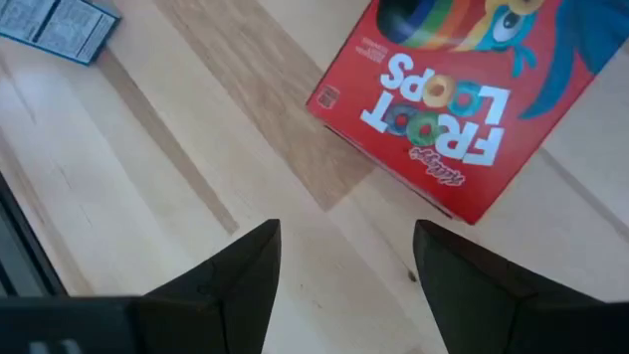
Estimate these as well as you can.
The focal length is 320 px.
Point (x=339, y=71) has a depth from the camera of twelve centimetres.
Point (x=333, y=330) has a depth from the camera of sixteen centimetres.
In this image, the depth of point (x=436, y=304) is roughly nine centimetres.
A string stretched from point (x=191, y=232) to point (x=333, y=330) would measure ten centimetres.
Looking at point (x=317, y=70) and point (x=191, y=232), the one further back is point (x=191, y=232).
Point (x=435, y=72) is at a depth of eleven centimetres.
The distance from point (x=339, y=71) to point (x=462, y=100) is four centimetres.
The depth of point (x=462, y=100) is ten centimetres.
